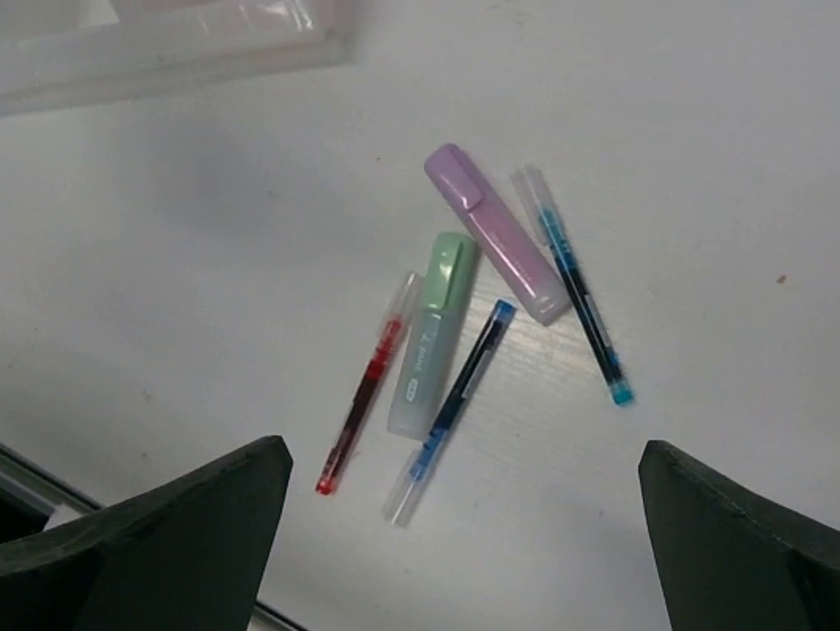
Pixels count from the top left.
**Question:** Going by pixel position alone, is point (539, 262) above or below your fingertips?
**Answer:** above

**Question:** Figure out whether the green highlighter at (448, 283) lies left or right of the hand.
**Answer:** left

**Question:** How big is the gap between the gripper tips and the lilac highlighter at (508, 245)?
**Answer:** 8.1 inches

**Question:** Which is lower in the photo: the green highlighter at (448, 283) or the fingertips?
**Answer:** the fingertips

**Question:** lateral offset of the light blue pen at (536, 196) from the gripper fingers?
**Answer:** right by 1.3 inches

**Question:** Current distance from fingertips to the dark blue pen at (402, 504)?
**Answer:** 8.5 inches

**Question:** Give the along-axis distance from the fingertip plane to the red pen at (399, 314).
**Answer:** 7.0 inches

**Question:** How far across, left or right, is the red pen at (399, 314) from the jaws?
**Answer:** left by 1.8 inches

